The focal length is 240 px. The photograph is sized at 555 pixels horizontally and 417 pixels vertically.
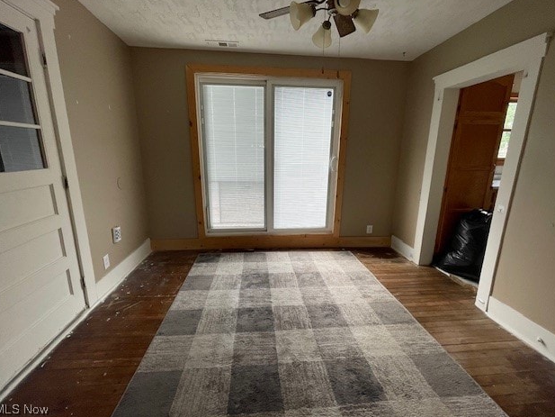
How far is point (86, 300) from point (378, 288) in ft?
8.61

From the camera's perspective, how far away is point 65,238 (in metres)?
1.79

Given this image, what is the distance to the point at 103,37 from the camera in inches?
87.6

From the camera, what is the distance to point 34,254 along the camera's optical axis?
1554 mm

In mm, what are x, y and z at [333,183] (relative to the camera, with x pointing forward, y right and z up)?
(3262, 769, 350)

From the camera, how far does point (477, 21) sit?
2.02 m

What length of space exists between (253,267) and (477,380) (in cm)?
205

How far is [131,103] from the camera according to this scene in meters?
2.74

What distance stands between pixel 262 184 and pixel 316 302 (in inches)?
65.7

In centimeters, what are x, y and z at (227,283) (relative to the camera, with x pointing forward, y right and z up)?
(245, -52, -76)

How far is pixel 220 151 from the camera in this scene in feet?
10.0

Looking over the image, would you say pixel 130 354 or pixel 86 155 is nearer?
pixel 130 354

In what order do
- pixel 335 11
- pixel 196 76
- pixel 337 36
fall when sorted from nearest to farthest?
1. pixel 335 11
2. pixel 337 36
3. pixel 196 76

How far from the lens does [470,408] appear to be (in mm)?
1251

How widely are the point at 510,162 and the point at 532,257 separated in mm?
696

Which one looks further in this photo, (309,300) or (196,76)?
(196,76)

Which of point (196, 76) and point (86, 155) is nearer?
point (86, 155)

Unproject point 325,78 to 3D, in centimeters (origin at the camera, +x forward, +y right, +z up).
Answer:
(293, 59, 161)

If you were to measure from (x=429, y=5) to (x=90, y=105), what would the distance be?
290cm

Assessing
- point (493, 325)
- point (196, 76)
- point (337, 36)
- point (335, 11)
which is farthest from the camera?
point (196, 76)

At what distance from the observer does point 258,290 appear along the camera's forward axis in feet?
7.64

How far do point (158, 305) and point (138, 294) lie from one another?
31 cm

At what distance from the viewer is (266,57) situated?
2.82m
